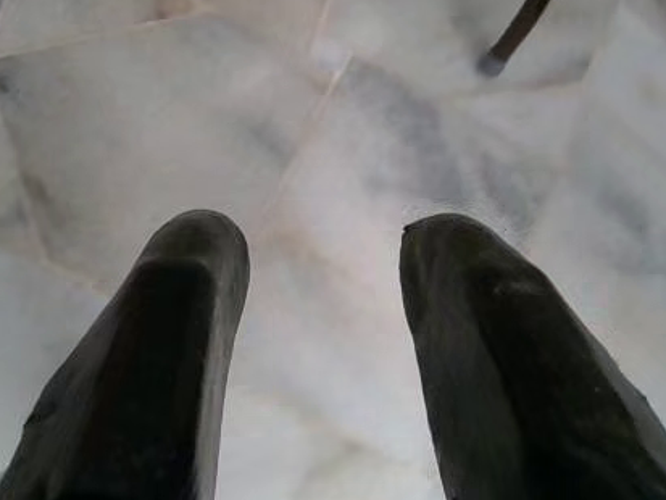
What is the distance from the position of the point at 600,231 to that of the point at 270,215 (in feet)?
1.25

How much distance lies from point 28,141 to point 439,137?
0.43 m

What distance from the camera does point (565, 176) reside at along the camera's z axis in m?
0.76

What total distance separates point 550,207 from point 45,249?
54.7cm

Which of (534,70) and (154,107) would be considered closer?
(154,107)

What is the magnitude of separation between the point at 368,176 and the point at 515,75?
0.21m

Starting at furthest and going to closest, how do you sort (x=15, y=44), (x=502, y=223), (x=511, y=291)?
(x=502, y=223), (x=15, y=44), (x=511, y=291)

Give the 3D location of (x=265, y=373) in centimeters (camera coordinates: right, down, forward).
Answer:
(-7.1, 12.6, 68.3)

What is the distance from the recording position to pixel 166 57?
2.156 ft

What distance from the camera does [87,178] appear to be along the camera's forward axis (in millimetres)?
637

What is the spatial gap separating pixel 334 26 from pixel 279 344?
346mm

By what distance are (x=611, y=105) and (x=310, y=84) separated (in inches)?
14.12

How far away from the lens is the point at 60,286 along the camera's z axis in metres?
0.63

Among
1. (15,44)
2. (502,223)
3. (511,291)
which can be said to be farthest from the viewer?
(502,223)

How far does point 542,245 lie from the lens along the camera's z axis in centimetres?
75.7

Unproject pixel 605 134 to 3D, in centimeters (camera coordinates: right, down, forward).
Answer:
(31.3, -13.5, 77.7)

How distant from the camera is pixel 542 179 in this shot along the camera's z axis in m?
0.76

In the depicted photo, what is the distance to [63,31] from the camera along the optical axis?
0.63m

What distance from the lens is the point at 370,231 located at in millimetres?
709

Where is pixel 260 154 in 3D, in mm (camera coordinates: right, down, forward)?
(-78, -102, 681)

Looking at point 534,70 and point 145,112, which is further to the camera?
point 534,70

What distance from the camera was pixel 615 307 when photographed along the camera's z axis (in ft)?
2.56
